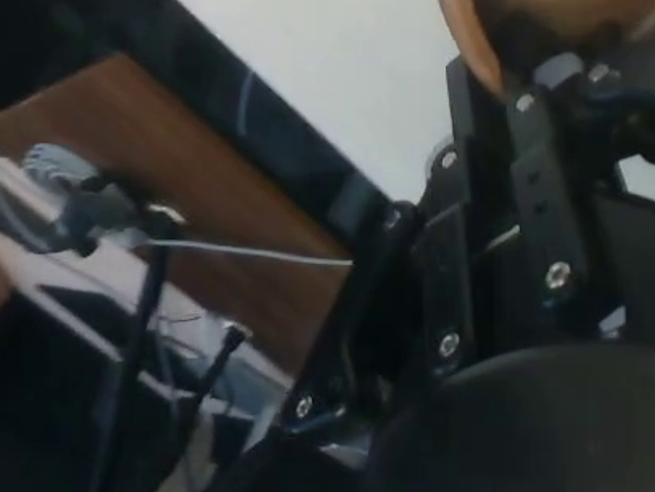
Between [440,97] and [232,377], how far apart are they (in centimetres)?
95.1

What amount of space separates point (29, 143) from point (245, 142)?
12.96 inches

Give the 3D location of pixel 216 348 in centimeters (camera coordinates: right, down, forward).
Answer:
(-14.9, 13.8, 133.9)

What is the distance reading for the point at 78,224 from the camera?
101.7cm

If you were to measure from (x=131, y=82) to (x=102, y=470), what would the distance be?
1.277ft

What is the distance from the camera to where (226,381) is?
1.444 meters

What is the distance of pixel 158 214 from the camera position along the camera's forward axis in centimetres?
98.9

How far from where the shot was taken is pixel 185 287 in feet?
3.891

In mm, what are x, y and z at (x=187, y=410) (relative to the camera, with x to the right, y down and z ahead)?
(-156, 184, 1116)

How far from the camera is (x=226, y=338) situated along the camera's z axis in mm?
1204

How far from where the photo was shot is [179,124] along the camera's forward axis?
0.816 metres

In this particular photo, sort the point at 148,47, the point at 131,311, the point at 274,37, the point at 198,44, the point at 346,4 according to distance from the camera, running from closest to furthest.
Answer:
the point at 346,4 → the point at 274,37 → the point at 198,44 → the point at 148,47 → the point at 131,311

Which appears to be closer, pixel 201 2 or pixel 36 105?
pixel 201 2

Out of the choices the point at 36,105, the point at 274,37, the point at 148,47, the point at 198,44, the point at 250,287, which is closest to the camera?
the point at 274,37

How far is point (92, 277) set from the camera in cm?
140.3

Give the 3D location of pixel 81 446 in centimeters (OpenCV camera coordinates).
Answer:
(-59.2, 48.3, 243.8)

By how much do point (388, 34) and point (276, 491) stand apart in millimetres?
1101

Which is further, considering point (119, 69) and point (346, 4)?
point (119, 69)

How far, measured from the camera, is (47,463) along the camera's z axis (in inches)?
99.15

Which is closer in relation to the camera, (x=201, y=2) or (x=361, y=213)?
(x=201, y=2)

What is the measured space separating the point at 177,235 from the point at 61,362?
187.9 centimetres

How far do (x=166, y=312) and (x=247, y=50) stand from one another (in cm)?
78.7

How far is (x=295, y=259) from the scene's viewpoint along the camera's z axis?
90.6 centimetres
